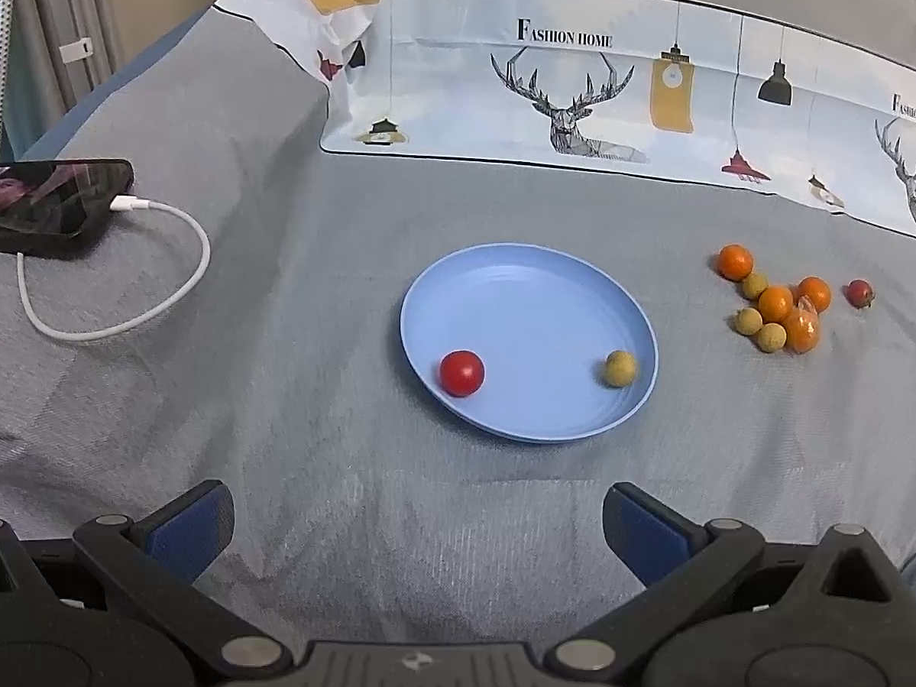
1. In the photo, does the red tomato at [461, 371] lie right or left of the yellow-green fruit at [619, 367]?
left
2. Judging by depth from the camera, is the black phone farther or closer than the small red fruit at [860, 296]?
closer
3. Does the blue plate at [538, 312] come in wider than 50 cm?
No.
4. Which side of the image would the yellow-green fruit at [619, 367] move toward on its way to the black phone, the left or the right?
left
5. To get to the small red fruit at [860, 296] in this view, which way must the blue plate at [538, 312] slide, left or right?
right
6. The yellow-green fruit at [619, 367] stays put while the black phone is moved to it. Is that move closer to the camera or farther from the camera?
farther
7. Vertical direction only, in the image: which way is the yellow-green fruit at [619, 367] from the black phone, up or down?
down
